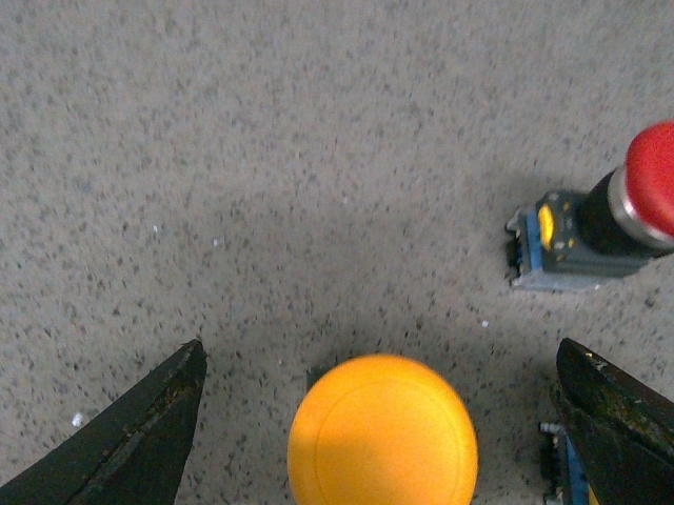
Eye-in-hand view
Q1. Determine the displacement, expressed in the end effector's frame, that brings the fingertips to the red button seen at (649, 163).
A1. 8.1 cm right; 3.3 cm up; 4.0 cm forward

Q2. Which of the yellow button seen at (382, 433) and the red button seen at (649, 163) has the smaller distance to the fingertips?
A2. The yellow button

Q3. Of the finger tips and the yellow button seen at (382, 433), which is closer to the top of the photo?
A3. The finger tips

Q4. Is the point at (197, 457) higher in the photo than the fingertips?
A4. No

